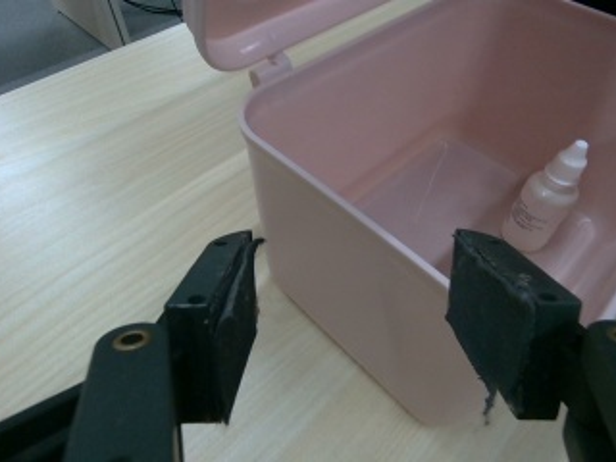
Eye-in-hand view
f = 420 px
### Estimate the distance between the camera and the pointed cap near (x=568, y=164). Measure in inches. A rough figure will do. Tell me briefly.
9 inches from the camera.

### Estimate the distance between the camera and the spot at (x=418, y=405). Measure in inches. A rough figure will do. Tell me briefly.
8 inches from the camera.

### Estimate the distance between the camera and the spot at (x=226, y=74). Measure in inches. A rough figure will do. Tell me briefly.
17 inches from the camera.

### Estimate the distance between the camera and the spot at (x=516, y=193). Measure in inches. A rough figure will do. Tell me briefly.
12 inches from the camera.

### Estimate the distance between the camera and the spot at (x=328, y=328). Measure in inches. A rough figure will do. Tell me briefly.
9 inches from the camera.

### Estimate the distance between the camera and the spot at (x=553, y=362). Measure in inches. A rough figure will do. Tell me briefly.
3 inches from the camera.

